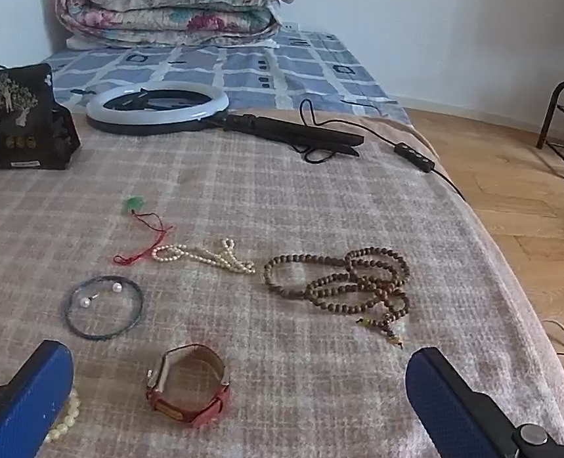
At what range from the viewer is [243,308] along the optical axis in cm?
33.4

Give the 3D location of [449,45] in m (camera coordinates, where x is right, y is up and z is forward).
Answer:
(0.810, 0.850, 1.648)

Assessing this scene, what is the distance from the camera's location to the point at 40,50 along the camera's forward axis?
1.03 metres

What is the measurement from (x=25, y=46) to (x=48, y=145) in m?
0.80

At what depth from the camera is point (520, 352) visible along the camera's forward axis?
314 millimetres

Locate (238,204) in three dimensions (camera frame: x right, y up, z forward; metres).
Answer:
(-0.050, 0.028, 0.457)

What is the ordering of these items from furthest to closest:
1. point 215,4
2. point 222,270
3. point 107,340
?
point 215,4
point 222,270
point 107,340

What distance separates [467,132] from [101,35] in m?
1.56

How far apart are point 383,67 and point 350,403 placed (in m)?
1.74

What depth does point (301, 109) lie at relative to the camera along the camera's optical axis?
748 mm

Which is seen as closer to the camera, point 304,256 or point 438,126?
point 304,256

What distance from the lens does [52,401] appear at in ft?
0.29

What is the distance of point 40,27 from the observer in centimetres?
100.4

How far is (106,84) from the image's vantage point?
0.79 m

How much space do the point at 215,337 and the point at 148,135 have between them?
38.9cm

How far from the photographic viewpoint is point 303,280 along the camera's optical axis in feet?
1.21

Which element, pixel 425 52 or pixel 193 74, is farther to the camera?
pixel 425 52

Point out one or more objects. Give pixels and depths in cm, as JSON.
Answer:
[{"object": "watch", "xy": [190, 385], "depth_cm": 27.2}]
